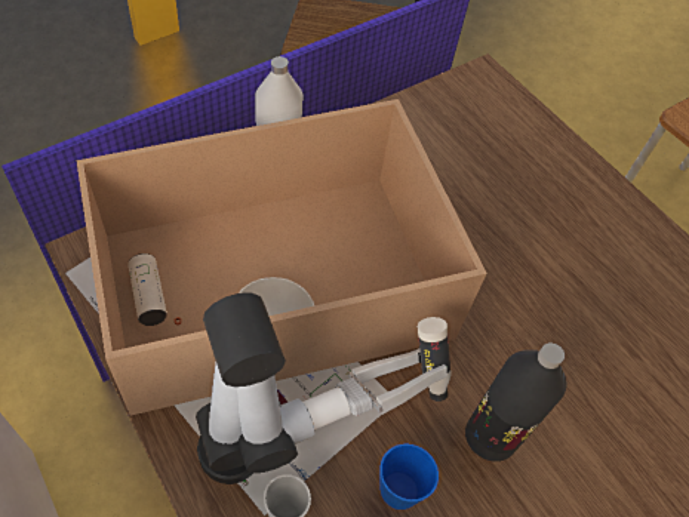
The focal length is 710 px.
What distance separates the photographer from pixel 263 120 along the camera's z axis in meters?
1.33

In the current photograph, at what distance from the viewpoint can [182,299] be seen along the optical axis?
4.352ft

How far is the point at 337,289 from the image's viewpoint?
137.0 cm

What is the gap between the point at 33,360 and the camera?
2155mm

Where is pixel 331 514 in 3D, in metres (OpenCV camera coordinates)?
(-0.022, 0.408, 1.137)

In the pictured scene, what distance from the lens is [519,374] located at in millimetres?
1020

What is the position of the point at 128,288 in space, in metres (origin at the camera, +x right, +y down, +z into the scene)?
(-0.413, 0.056, 1.330)

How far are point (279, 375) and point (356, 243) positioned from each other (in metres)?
0.33

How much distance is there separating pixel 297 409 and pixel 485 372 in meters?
0.40

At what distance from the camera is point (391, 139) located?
1.41 metres

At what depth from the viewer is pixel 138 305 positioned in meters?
1.26

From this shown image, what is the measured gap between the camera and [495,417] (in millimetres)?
1100

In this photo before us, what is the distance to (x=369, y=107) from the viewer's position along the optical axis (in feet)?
4.41

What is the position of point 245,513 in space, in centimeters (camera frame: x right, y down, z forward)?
(-15.8, 40.7, 112.3)

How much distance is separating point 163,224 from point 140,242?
0.204 ft
